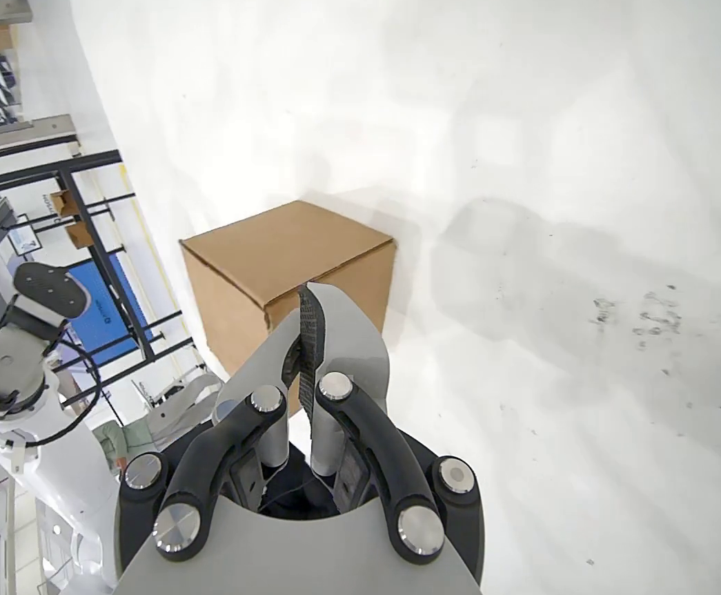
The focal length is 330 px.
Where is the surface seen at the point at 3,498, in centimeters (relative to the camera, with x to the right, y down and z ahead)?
(-430.1, 245.4, 315.9)

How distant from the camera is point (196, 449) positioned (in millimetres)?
67

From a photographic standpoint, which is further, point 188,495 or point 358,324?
point 358,324

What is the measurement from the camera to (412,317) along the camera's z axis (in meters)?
0.190

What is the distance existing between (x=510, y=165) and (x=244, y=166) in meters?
0.194

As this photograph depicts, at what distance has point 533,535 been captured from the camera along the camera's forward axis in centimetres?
19.1

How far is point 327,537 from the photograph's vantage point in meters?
0.057

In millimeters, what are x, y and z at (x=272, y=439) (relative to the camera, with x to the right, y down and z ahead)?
(-23, 35, 77)

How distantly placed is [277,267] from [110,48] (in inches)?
15.53

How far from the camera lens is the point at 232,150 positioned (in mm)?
244

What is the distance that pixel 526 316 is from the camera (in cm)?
14.4

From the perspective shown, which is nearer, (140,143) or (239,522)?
(239,522)

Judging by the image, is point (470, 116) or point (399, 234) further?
point (399, 234)

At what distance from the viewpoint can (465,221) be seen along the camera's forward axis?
144 mm

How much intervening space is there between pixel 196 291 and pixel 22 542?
5.427 m

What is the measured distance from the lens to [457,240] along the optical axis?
0.151 m

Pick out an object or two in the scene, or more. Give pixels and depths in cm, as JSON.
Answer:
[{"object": "box", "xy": [301, 248], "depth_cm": 16.0}]

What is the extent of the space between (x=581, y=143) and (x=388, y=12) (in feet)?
0.283
